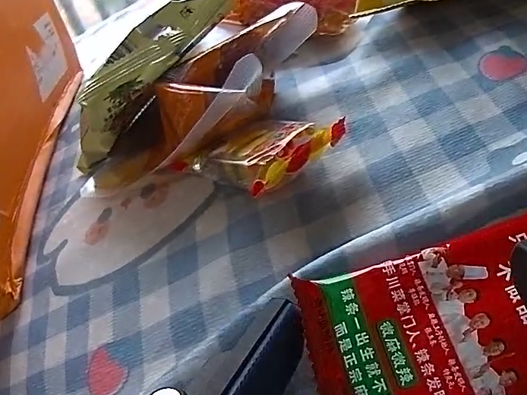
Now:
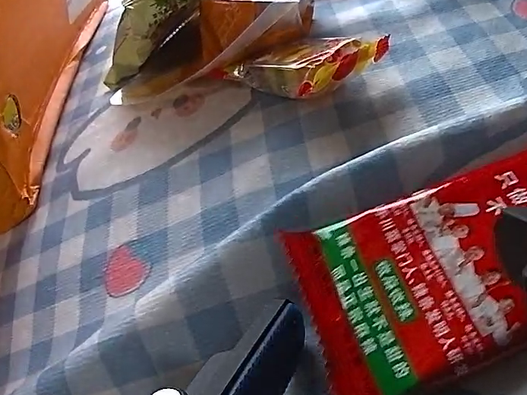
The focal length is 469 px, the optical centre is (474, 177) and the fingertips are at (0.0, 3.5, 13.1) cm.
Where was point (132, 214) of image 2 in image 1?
[108, 314]
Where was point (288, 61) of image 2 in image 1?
[242, 156]
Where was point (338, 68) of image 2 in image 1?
[291, 162]
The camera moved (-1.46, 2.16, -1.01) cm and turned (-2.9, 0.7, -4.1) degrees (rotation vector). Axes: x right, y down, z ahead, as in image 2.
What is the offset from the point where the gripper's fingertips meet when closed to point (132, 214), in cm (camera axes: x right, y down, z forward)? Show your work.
In image 1: (108, 314)
Lens distortion: too large to triangulate
Depth ≈ 14.3 cm
Right of the camera ≈ -13.0 cm
Down from the camera ≈ 1.4 cm
From the fingertips = (right, down, depth) - fingertips = (-13.0, 1.4, 14.3) - (0.0, 3.5, 13.1) = (-13.0, -2.1, 1.2) cm
Between the fingers? no
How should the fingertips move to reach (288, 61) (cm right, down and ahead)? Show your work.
In image 1: (242, 156)
Lens distortion: too large to triangulate
Depth ≈ 16.3 cm
Right of the camera ≈ -7.0 cm
Down from the camera ≈ -4.4 cm
From the fingertips = (right, down, depth) - fingertips = (-7.0, -4.4, 16.3) - (0.0, 3.5, 13.1) = (-7.0, -7.9, 3.2) cm
Between the fingers? no
